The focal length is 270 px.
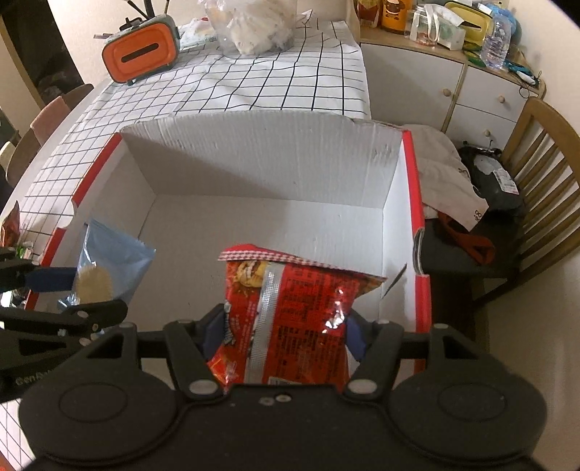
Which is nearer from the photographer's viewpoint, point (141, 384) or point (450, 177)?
point (141, 384)

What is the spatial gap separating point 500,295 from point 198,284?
87.7 centimetres

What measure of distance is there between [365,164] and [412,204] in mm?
85

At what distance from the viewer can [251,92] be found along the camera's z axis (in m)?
0.416

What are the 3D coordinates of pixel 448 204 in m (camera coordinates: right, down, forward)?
(0.408, -0.104, 0.581)

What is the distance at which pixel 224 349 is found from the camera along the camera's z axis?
12.6 centimetres

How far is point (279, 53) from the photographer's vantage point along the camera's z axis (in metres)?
0.501

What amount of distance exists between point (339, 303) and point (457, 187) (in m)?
0.651

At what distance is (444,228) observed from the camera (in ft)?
1.921

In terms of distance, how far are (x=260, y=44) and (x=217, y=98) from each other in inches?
8.11

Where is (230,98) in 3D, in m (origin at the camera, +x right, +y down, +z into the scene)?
(-0.095, -0.255, 0.410)

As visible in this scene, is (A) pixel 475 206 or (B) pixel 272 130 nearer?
(B) pixel 272 130

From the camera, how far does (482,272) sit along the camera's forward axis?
1.765ft

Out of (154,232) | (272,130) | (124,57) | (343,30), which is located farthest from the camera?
(343,30)

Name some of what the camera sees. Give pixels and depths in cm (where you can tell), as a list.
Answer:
- blue packet (108, 253): 16.2 cm
- wooden chair (536, 152)
- box (261, 152): 23.7 cm
- cabinet (471, 90): 51.8 cm
- red foil snack packet (300, 290): 12.7 cm

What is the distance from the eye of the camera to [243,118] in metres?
0.207

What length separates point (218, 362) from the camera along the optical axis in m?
0.125

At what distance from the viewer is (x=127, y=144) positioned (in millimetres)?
239
